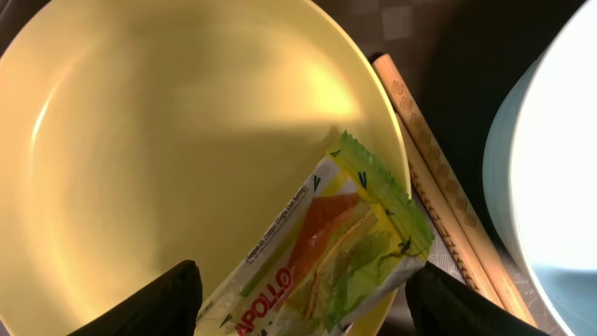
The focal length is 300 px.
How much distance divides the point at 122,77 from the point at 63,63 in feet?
0.077

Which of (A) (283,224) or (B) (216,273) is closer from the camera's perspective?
(A) (283,224)

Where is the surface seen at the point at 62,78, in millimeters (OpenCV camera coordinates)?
(-107, -40, 134)

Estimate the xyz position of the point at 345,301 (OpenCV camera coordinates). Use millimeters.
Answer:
(14, 42, 96)

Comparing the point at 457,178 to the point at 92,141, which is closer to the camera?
the point at 457,178

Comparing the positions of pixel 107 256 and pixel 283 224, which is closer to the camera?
pixel 283 224

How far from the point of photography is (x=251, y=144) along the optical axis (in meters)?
0.132

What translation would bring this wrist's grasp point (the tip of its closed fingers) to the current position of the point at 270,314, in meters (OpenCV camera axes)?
(-0.010, 0.020, 0.016)

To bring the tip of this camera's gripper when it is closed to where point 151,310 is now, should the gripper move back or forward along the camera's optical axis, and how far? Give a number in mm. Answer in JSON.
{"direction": "back", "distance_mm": 30}

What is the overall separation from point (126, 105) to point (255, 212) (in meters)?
0.079

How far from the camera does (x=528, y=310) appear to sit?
0.113 meters

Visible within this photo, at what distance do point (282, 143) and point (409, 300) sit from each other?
0.245 feet

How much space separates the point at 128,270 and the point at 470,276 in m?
0.149

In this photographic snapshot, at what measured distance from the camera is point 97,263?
14.3 cm

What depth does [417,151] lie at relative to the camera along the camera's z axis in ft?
0.382

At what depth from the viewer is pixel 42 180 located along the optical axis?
5.53 inches

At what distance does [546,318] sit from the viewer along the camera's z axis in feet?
0.379

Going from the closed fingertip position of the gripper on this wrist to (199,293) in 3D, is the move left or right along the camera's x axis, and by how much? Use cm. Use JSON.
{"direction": "left", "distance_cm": 3.1}

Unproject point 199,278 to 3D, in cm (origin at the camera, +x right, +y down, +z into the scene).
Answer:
(-3.3, 3.5, 9.6)

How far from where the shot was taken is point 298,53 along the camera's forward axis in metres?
0.116

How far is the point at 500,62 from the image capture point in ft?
0.383

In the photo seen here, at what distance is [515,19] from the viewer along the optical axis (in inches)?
4.57

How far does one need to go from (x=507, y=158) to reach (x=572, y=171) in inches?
2.45

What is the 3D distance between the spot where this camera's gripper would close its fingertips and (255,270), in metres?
0.026

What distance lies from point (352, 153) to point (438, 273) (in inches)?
1.92
